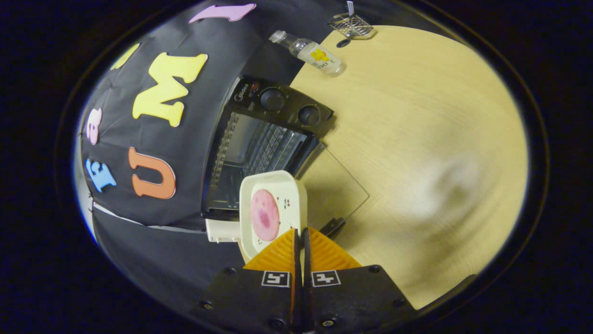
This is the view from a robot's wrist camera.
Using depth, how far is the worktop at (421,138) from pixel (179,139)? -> ~76.4 centimetres
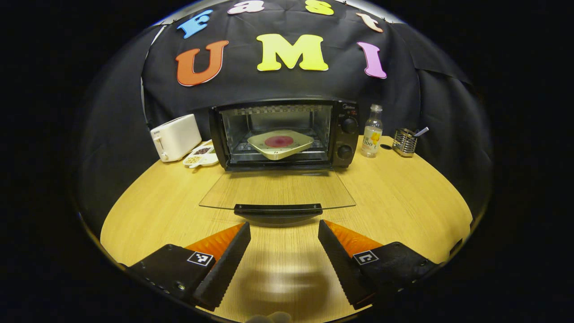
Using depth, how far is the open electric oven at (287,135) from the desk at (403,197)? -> ~34.5 centimetres
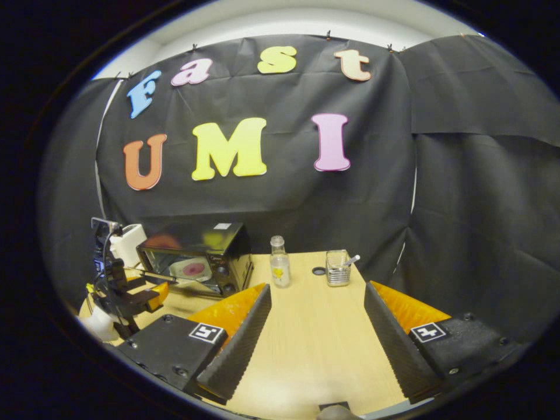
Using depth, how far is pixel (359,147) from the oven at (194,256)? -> ~82.1 centimetres
